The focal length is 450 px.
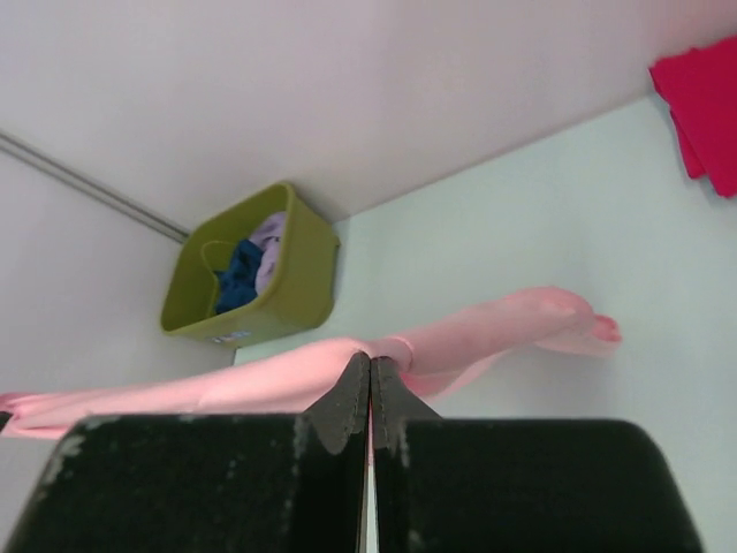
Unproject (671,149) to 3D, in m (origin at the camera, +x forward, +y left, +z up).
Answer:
(0.587, -0.394, 0.183)

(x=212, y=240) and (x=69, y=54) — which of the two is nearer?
(x=69, y=54)

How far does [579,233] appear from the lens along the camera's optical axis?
620 mm

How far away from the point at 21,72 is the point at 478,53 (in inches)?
26.03

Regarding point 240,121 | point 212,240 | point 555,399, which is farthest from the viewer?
point 212,240

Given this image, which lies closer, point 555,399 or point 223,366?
point 555,399

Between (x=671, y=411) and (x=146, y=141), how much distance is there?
0.878 m

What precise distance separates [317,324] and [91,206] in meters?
0.510

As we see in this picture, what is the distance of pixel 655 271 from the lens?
1.776 ft

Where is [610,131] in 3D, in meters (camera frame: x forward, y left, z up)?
(0.652, -0.346, 0.228)

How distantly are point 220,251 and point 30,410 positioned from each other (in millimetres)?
626

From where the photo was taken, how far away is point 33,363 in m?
0.748

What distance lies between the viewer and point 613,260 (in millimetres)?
578

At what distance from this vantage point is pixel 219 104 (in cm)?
69.8

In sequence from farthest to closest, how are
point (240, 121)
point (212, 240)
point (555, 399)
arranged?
point (212, 240) → point (240, 121) → point (555, 399)

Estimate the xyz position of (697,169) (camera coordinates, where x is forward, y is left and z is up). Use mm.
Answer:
(527, -383, 139)

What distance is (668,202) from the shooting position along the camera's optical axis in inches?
22.20

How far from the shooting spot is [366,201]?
919 mm

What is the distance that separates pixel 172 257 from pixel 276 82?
518mm

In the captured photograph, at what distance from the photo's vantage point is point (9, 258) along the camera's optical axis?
29.44 inches

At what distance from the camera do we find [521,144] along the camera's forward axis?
2.493 feet

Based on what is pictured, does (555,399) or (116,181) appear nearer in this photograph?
(555,399)

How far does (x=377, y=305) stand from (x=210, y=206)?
44.9 centimetres
